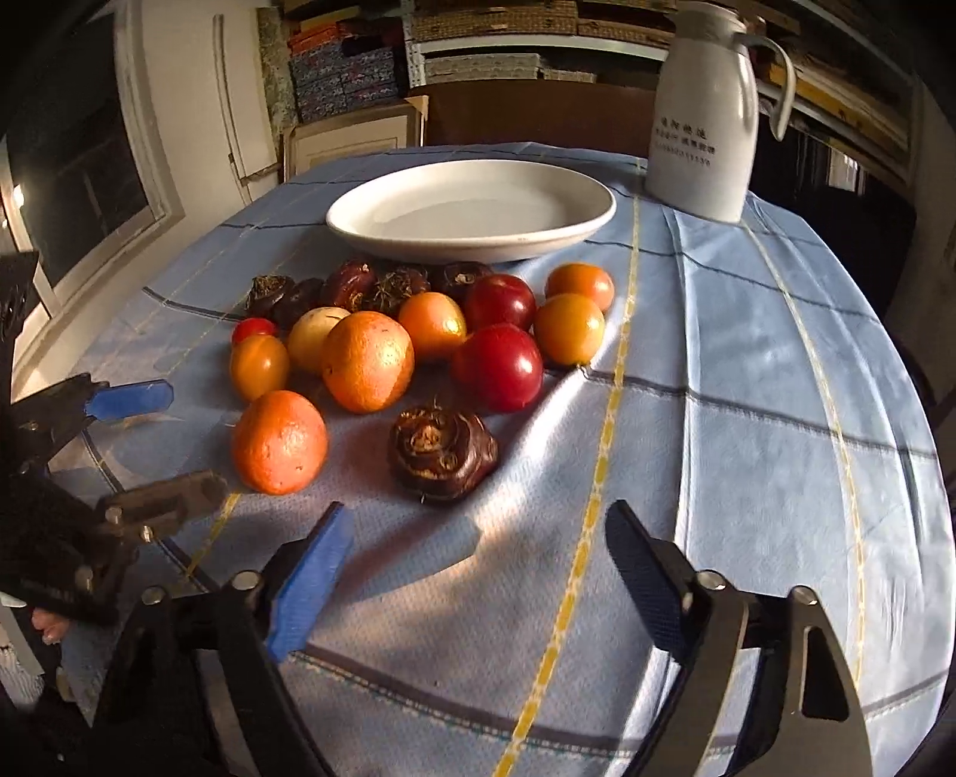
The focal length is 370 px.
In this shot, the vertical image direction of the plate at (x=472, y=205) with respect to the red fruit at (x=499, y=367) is up.
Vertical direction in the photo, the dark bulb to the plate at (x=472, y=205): up.
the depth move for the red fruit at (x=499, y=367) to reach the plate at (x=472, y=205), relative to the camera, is farther
